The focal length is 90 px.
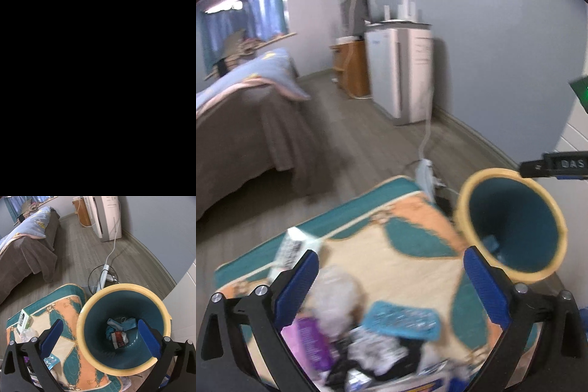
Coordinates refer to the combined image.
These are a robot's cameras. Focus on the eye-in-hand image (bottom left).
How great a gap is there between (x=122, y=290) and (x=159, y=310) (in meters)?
0.13

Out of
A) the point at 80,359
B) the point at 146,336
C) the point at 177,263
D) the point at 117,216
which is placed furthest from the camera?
the point at 117,216

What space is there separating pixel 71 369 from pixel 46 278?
712 mm

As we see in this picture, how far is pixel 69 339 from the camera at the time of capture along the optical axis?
247mm

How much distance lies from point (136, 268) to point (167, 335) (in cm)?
53.8

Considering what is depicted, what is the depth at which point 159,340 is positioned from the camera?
6.2cm

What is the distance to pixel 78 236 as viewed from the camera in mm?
1041

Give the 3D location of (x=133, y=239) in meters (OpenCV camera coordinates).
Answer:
(0.325, -0.498, 0.693)

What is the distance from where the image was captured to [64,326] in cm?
27.2

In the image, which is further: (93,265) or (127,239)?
(127,239)

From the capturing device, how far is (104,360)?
215 millimetres

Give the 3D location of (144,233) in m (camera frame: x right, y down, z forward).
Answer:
(0.344, -0.458, 0.521)

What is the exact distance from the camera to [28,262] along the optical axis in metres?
0.51

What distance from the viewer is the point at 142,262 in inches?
24.73

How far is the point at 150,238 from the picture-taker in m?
0.49

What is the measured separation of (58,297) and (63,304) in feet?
0.12

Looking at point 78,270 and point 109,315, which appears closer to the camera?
point 109,315
